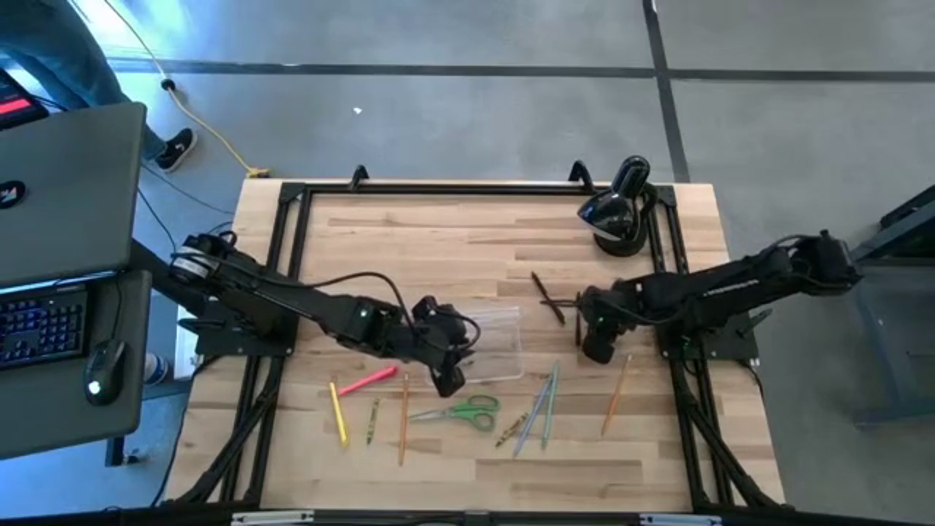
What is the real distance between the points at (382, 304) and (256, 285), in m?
0.178
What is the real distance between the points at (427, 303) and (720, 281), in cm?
48.7
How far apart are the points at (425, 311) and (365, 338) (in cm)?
16.1
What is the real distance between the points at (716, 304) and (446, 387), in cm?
52.8
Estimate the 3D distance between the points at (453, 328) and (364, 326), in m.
0.145
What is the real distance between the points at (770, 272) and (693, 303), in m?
0.221
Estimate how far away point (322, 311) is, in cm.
67.4
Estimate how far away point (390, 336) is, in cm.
68.7
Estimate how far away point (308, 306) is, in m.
0.670
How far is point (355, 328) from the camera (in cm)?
67.9
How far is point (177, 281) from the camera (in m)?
0.657
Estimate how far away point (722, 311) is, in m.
0.857
